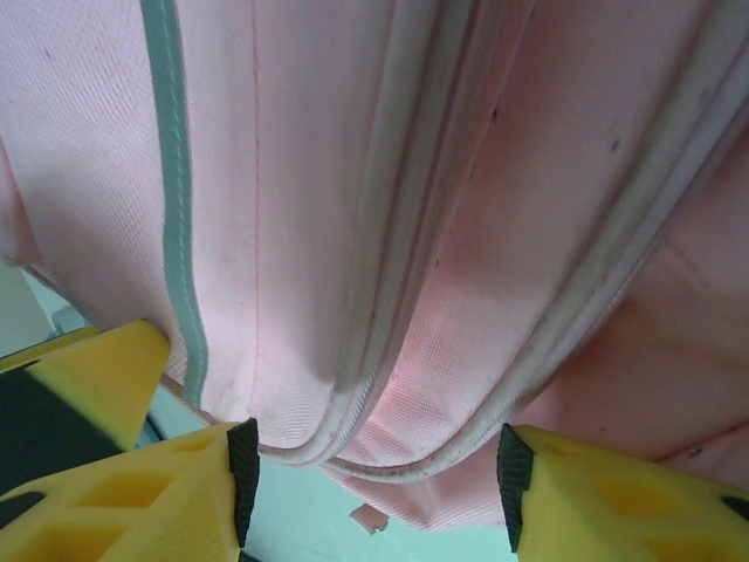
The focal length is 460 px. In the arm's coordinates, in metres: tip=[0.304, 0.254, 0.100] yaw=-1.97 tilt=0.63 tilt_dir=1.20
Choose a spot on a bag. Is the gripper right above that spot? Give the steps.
Bag: pixel (469, 254)
Spot straight below the gripper: (438, 382)
Gap right in the picture ≈ 0.004 m
Gap up in the picture ≈ 0.034 m
Picture right, in the arm's axes = (cos(yaw), sin(yaw)) = (cos(-1.97), sin(-1.97)) = (-0.389, -0.921)
Picture up, in the arm's axes = (-sin(yaw), cos(yaw)) = (0.921, -0.389)
Move = gap right · picture right + gap up · picture up = 0.004 · (-0.389, -0.921) + 0.034 · (0.921, -0.389) = (0.030, -0.017) m
New position = tip + move = (0.304, 0.254) + (0.030, -0.017) = (0.334, 0.237) m
Length of the move = √(0.030² + (-0.017)²) = 0.034 m
Lined up (within 0.02 m)? 0.034 ≥ 0.02, so no
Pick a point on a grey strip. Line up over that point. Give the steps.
Grey strip: pixel (178, 166)
Spot straight below the gripper: (438, 382)
Gap right in the picture ≈ -0.066 m
Gap up in the picture ≈ 0.046 m
Picture right, in the arm's axes = (cos(yaw), sin(yaw)) = (cos(-1.97), sin(-1.97)) = (-0.389, -0.921)
Picture up, in the arm's axes = (-sin(yaw), cos(yaw)) = (0.921, -0.389)
Move = gap right · picture right + gap up · picture up = -0.066 · (-0.389, -0.921) + 0.046 · (0.921, -0.389) = (0.068, 0.043) m
New position = tip + move = (0.304, 0.254) + (0.068, 0.043) = (0.372, 0.297) m
Length of the move = √(0.068² + 0.043²) = 0.080 m
Lined up before the move (within 0.02 m)? 0.080 ≥ 0.02, so no
